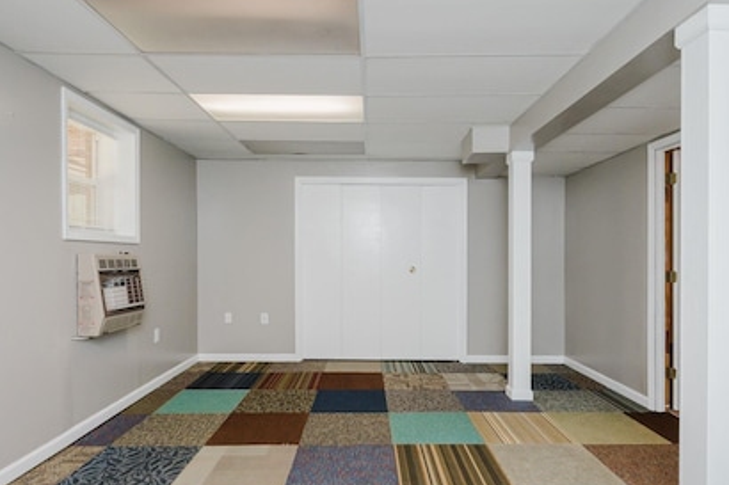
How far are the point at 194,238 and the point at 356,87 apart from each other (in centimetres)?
300

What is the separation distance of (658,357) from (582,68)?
2.54 metres

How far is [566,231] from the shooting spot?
5.75 m

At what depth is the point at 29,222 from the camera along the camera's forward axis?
2.74m

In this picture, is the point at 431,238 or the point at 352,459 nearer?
the point at 352,459

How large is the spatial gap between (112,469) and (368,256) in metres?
3.55

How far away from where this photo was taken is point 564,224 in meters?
5.78

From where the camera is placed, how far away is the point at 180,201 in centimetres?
505

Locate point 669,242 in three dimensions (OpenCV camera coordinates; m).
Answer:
(2.46, 0.02, 4.12)

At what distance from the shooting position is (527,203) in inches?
164

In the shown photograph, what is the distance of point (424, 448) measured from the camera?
3030mm

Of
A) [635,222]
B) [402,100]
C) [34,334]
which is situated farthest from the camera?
[635,222]

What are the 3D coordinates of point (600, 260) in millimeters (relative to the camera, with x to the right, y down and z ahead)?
(2324, 195, 4993)

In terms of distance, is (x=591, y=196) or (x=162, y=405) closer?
(x=162, y=405)

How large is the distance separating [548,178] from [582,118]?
2.69m

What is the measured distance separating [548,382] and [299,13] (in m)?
4.01

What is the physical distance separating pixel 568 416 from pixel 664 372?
964 millimetres

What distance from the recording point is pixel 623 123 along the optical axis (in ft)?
12.1

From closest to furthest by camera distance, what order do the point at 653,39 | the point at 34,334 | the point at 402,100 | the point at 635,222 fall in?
the point at 653,39 → the point at 34,334 → the point at 402,100 → the point at 635,222

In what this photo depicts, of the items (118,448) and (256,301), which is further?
(256,301)

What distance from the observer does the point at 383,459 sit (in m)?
2.85

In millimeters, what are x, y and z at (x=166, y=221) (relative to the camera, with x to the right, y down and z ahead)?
(-1921, -194, 4685)

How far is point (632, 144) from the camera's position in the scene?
14.2 feet
